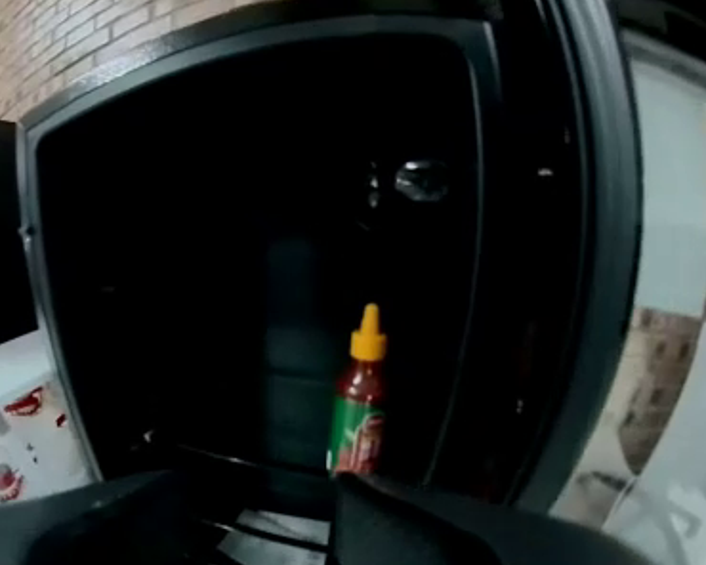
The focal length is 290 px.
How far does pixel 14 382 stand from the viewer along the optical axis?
0.640 feet

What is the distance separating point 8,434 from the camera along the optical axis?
0.20 metres

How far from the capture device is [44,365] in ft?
0.84

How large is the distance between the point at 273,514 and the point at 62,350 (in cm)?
63.0

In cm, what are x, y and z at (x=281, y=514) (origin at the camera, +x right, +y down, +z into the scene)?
(-13.6, 54.8, 53.4)

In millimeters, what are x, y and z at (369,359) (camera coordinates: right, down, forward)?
(15, 65, 245)

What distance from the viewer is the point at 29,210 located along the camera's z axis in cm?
14.6

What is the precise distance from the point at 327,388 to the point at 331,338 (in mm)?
92

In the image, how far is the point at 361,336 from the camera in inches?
9.84

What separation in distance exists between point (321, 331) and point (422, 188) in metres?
0.33

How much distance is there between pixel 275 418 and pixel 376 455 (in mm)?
320

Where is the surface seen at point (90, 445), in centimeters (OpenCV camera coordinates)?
(-25.7, 16.0, 17.7)

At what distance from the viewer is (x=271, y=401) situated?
1.609 ft

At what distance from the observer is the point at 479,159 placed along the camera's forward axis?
14.4cm

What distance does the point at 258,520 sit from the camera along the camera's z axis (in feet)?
1.67

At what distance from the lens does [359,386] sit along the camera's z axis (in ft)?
0.80
